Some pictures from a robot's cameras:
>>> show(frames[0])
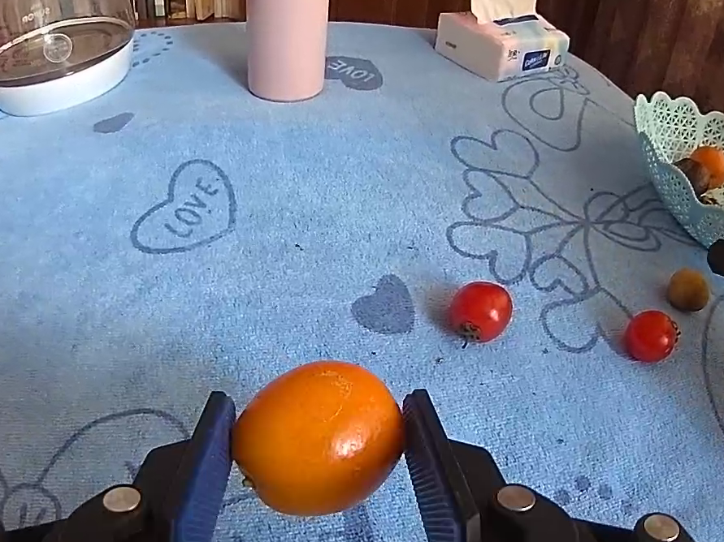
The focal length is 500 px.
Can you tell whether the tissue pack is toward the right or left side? right
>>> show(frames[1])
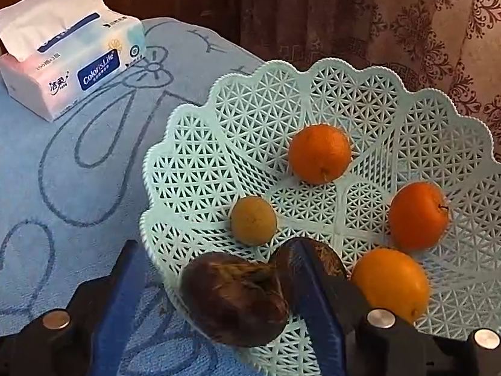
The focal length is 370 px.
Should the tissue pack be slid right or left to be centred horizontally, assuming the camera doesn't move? right
